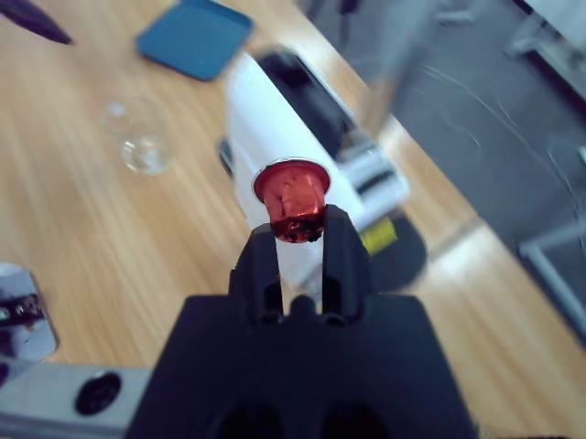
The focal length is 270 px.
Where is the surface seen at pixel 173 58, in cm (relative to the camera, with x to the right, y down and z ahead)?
(-24.3, -33.3, 51.7)

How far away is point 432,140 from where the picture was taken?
180.9 cm

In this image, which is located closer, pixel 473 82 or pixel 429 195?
pixel 429 195

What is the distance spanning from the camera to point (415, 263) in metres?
0.274

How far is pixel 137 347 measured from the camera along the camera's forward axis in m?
0.328

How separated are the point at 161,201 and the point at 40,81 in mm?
306

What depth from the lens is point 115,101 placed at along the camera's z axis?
0.455 metres

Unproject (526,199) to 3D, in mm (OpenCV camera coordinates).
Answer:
(1521, -220, 1816)

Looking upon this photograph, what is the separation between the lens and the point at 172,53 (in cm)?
52.3

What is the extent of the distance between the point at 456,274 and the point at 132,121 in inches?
24.27

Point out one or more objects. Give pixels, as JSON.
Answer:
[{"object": "red capsule", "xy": [291, 197]}]

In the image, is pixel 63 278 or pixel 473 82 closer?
pixel 63 278

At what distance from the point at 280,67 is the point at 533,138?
272.7 cm

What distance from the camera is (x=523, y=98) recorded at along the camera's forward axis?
2.346m

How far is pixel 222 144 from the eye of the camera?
17.40 inches

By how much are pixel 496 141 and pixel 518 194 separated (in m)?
0.455

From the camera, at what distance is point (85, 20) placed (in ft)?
1.668

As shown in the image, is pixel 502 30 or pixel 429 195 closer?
pixel 429 195
